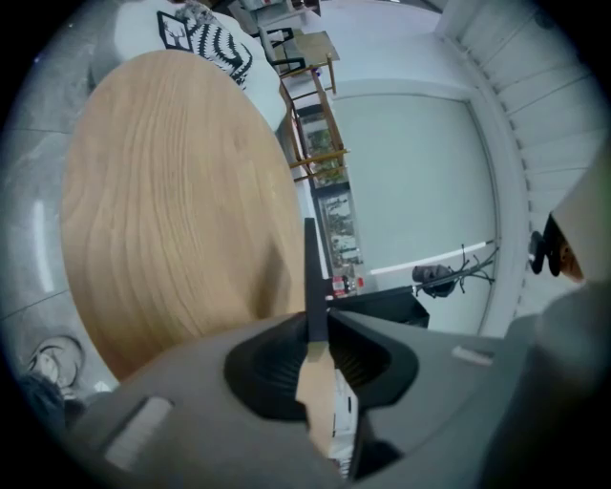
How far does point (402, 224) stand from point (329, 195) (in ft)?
2.292

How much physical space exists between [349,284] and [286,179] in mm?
355

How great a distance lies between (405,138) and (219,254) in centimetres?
158.7

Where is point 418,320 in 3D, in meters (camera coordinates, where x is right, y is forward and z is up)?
(0.632, 0.678, -0.472)

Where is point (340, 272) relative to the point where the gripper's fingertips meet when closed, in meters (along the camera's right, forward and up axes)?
(0.277, 1.321, -0.266)

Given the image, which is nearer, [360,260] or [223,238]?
[223,238]

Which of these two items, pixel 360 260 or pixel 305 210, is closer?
pixel 305 210

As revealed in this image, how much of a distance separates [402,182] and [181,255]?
4.684ft

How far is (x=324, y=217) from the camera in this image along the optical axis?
1.368 meters

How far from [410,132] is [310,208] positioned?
118.5cm

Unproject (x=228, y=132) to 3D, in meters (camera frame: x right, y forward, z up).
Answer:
(-0.110, 0.146, 0.143)

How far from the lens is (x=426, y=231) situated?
1118 mm

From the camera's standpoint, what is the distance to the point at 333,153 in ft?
2.041

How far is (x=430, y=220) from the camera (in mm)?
1095

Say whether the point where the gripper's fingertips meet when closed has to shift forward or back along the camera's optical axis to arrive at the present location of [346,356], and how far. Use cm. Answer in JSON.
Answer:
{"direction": "back", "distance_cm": 3.6}

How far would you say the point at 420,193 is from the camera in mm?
1070

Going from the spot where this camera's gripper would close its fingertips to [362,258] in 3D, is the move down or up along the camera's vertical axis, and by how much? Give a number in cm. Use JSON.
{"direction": "down", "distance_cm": 9.9}

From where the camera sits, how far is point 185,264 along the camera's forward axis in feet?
0.268

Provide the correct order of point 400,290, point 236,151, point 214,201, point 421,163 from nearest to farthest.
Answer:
point 214,201, point 236,151, point 400,290, point 421,163

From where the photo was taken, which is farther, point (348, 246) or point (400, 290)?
point (348, 246)

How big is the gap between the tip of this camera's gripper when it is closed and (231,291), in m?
0.085

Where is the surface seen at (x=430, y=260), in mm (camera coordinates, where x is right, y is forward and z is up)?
(1129, 1152, -181)

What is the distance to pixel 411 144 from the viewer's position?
1.002m

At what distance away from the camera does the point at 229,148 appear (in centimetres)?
14.8

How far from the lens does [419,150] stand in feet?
3.276

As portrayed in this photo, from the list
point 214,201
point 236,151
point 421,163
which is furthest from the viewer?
point 421,163

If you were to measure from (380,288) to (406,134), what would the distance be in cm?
147.7
